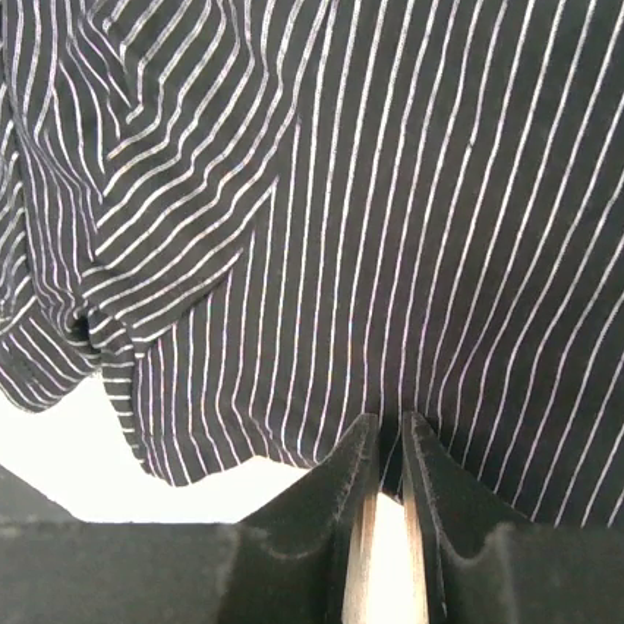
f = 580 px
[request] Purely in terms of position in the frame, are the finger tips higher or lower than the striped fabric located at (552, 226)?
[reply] lower
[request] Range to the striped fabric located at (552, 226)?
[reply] 11.2 centimetres
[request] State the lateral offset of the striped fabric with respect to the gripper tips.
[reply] 3.2 centimetres right
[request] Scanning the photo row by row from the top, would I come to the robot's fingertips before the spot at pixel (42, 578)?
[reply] yes
